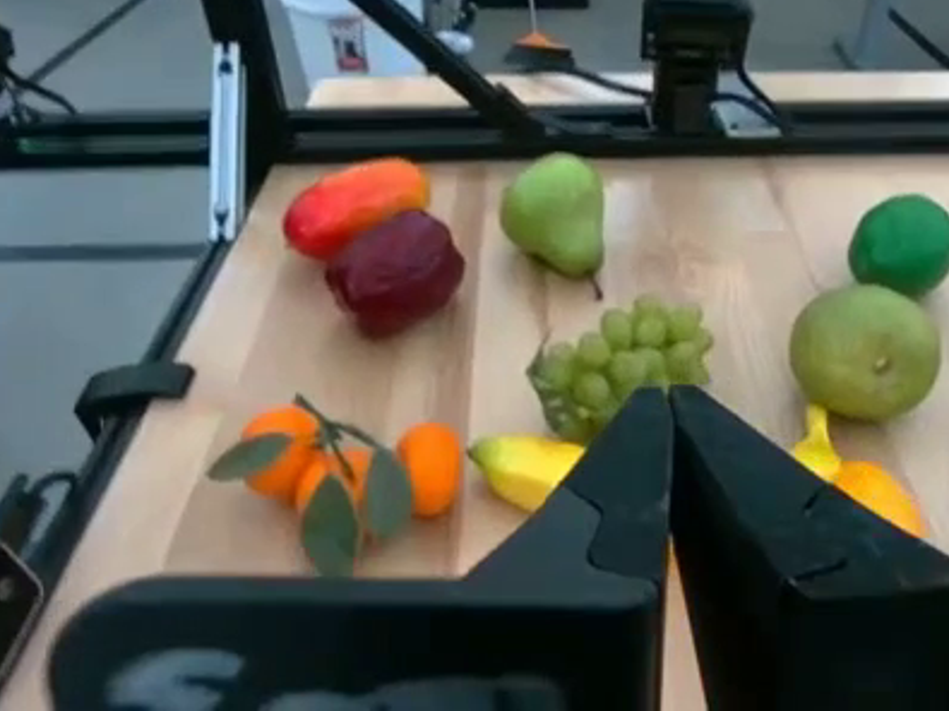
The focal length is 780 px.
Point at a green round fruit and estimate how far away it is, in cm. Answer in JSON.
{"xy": [863, 351], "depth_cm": 40.7}
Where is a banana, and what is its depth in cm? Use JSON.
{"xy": [527, 462], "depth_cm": 37.8}
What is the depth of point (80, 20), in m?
3.233
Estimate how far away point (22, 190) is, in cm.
220.4
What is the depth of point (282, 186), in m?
0.637
